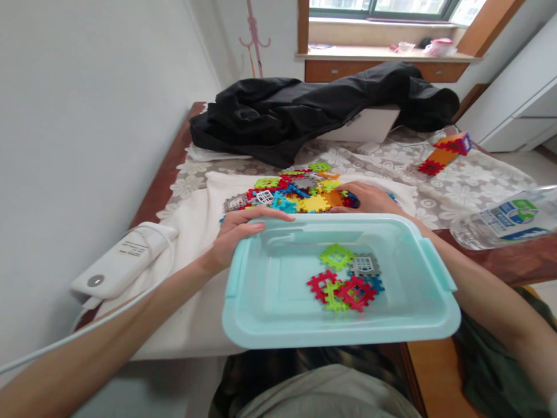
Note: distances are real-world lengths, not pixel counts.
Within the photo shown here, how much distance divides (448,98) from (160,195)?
0.818 m

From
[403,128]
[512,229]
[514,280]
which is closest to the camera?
[512,229]

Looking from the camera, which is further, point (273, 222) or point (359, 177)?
point (359, 177)

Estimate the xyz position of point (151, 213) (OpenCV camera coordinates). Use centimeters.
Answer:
(-26.4, 1.1, 44.3)

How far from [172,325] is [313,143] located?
1.981 ft

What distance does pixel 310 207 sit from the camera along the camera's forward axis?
354 millimetres

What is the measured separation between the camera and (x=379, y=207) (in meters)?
0.307

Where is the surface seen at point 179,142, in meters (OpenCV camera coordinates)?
(-0.292, -0.268, 0.609)

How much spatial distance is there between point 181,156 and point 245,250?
0.488 meters

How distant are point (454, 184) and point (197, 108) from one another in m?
0.969

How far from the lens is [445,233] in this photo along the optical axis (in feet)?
1.119

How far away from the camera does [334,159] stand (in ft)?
1.687

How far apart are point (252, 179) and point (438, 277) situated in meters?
0.406

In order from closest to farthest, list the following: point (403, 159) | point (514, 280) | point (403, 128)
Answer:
point (514, 280) < point (403, 159) < point (403, 128)

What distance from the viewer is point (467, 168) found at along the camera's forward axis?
0.454 m

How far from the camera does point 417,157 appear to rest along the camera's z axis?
19.49 inches

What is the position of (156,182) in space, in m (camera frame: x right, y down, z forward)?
(-0.296, -0.090, 0.514)

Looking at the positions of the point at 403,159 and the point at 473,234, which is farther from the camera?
the point at 403,159

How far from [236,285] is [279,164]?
1.131ft

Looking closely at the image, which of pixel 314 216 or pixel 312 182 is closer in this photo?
pixel 314 216

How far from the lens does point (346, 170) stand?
48.0cm

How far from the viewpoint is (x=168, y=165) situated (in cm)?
55.1

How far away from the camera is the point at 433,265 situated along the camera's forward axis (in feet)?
0.639
